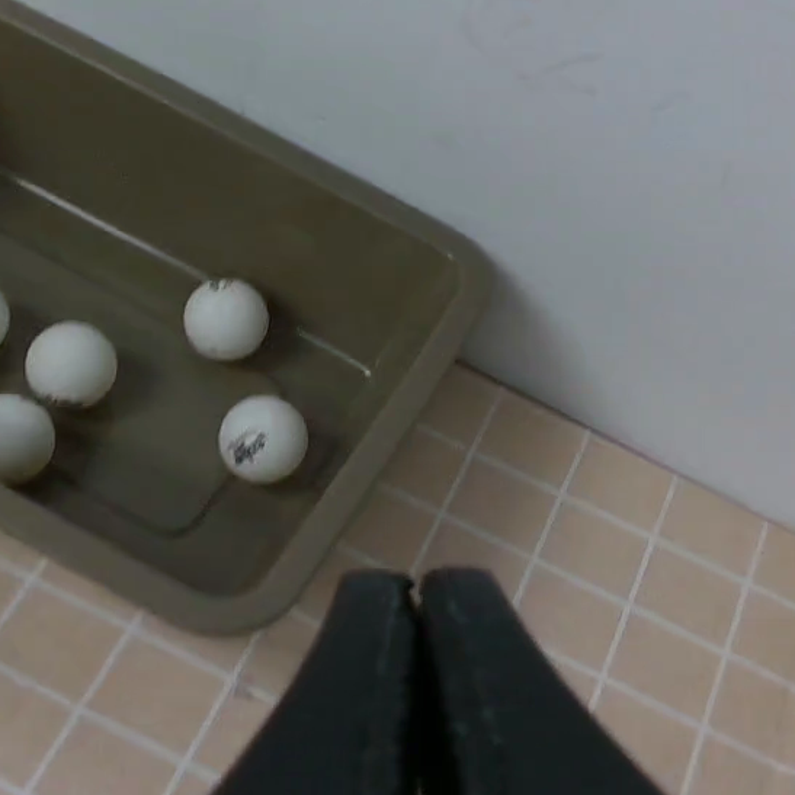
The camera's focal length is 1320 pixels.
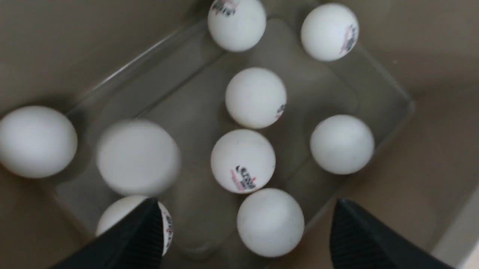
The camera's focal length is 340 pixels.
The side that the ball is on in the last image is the right.
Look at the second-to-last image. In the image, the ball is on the left.
